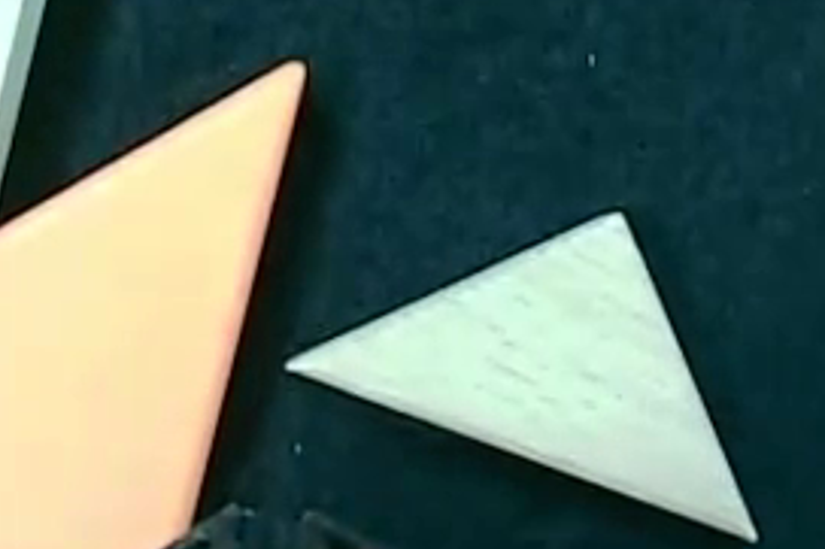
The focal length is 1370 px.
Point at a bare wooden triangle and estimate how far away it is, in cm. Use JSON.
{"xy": [556, 374], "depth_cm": 13.1}
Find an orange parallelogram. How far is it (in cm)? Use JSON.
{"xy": [86, 410], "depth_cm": 12.7}
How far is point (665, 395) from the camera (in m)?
0.13
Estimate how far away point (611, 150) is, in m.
0.14
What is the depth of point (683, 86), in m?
0.14
